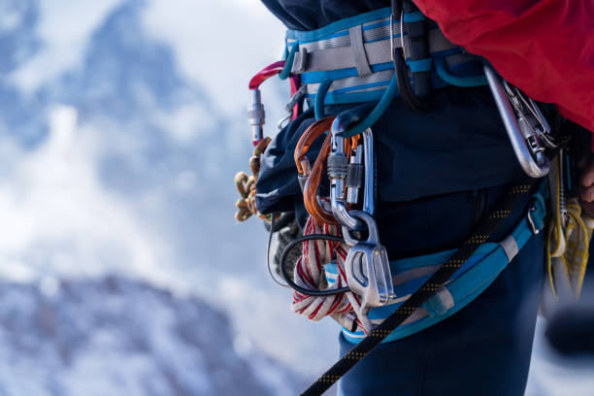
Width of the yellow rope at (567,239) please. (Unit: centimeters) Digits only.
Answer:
5.1
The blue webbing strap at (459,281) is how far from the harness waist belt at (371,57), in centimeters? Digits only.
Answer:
24.0
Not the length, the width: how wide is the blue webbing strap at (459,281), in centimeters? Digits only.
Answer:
5.8
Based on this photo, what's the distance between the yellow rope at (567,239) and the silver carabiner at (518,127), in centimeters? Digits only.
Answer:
22.6
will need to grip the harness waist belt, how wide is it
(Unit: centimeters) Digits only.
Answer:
9.0
